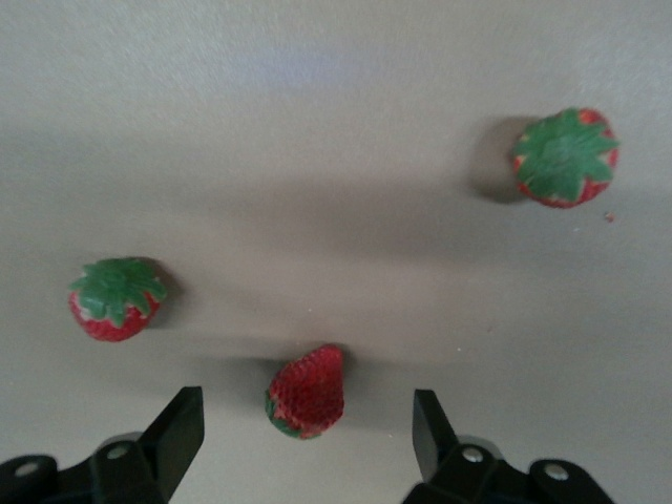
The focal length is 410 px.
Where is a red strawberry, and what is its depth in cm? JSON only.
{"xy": [565, 154], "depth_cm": 12.6}
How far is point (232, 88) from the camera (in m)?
0.14
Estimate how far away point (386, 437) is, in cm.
19.0
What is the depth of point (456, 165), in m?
0.15
